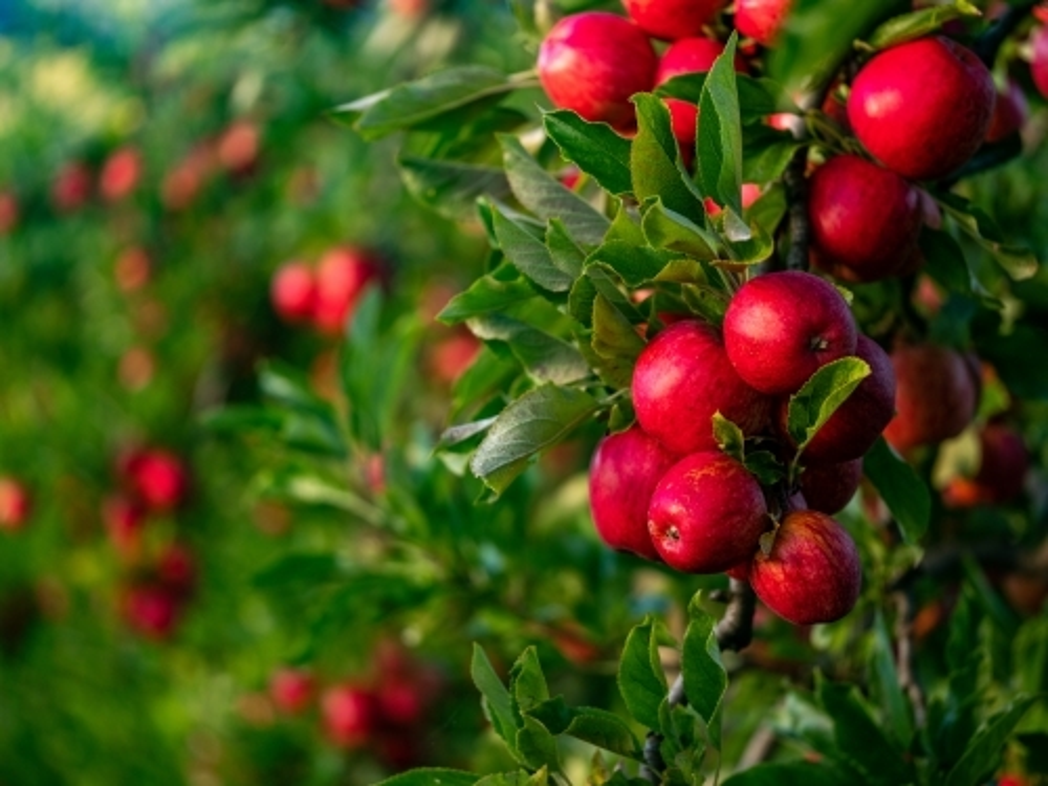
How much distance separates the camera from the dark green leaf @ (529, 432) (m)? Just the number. 0.876
